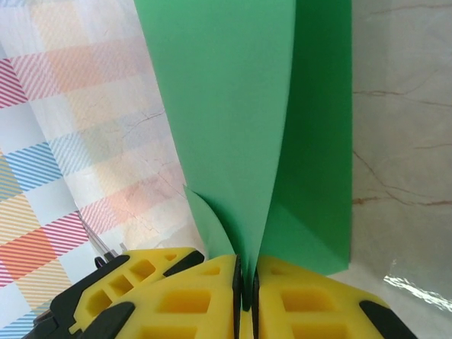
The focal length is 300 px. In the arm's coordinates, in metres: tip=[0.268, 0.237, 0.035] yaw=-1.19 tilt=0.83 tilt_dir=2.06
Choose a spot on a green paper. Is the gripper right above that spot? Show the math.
Green paper: at (226, 38)
Where the gripper would land: (290, 234)
Error right in the picture ≈ -0.032 m
Error up in the picture ≈ 0.061 m
Picture right, in the arm's axes = (cos(yaw), sin(yaw)) = (cos(-1.19), sin(-1.19)) = (0.372, -0.928)
Picture up, in the arm's axes = (-sin(yaw), cos(yaw)) = (0.928, 0.372)
Move = error right · picture right + error up · picture up = -0.032 · (0.372, -0.928) + 0.061 · (0.928, 0.372) = (0.045, 0.052) m
New position = tip + move = (0.268, 0.237) + (0.045, 0.052) = (0.313, 0.289) m
Distance to move = √(0.045² + 0.052²) = 0.069 m
Lined up (within 0.02 m)? 0.069 ≥ 0.02, so no
